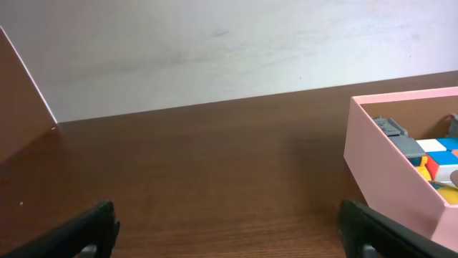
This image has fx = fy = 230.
| fingertips → the cube at pixel <442, 160> | 0.29 m |
